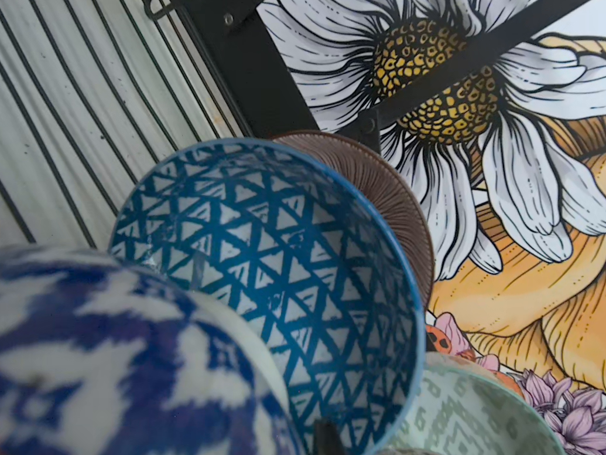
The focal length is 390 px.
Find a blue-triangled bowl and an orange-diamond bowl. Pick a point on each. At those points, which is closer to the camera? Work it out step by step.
Blue-triangled bowl: pixel (273, 272), depth ≈ 18.2 cm
Orange-diamond bowl: pixel (29, 393), depth ≈ 4.2 cm
Comparison: 4.2 < 18.2
Closer to the camera: orange-diamond bowl
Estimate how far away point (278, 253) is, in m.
0.18
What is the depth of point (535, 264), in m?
0.33
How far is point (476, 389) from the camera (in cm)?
22.7
